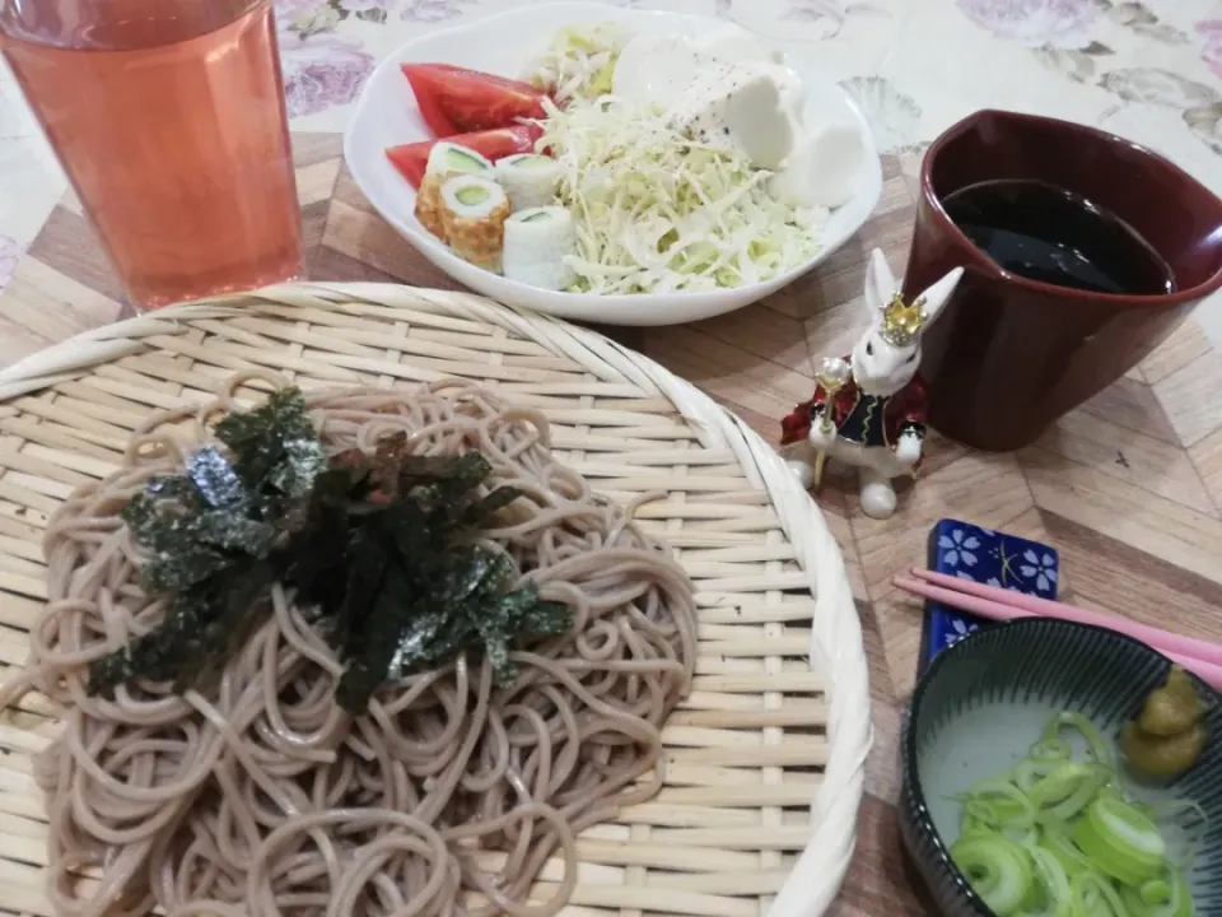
The cucumber kamaboko roll at (438, 175): how much farther than the rabbit figurine at (872, 396)? [centimeters]
Answer: 6.7
If you measured straight from the sliced green onion at (1120, 841) to the blue floral chopstick rest at (982, 568) with a ruler, what would you get? [centimeters]
Answer: 9.1
Estimate the depth separation of the blue floral chopstick rest at (982, 568) relative to the sliced green onion at (1120, 841). [centimeters]
Answer: 6.7
What is the depth value of point (964, 604)? [centimeters]
Answer: 39.8
Please report the distance between the lens and point (1125, 399). [centimeters]
Answer: 47.6
Find the distance between the tomato wedge at (474, 142) and the camera. [centimeters]
Answer: 50.8
